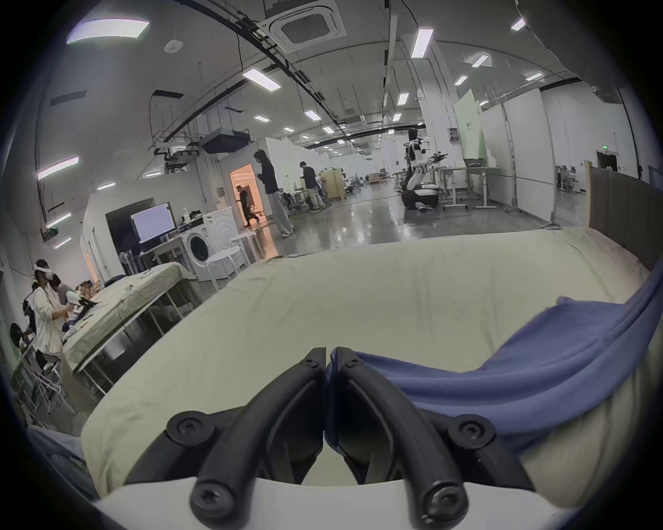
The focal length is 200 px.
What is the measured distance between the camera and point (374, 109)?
240.68 inches

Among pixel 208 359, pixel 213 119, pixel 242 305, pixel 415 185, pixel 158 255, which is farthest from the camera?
pixel 213 119

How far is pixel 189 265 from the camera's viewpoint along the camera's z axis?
2.299 metres

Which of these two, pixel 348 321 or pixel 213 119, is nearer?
pixel 348 321

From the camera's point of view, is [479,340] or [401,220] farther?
[401,220]

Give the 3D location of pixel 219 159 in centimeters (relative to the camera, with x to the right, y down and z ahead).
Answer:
(-444.0, -423.0, 624.1)

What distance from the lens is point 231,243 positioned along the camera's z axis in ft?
7.159

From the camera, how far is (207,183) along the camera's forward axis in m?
5.945

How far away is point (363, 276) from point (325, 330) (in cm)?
23.8

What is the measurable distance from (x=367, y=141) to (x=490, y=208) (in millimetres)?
5497

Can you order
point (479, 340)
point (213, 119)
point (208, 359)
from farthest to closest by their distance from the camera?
point (213, 119), point (208, 359), point (479, 340)

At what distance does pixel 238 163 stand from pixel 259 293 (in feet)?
24.847

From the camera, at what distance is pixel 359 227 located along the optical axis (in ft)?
10.444

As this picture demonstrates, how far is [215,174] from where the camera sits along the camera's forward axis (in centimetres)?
618.3

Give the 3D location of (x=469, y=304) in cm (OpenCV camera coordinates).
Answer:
(29.6, 8.4, 35.0)

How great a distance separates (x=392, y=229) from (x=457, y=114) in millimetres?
3180

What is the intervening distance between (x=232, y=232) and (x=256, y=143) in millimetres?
5428

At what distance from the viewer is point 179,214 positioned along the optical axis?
5238 millimetres

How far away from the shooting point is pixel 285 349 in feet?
1.219

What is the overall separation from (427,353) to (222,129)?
704.3cm

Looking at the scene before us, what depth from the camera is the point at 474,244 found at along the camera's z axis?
23.87 inches

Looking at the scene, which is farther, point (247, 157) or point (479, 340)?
point (247, 157)

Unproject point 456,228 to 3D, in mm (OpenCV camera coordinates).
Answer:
(1577, -471, 2129)
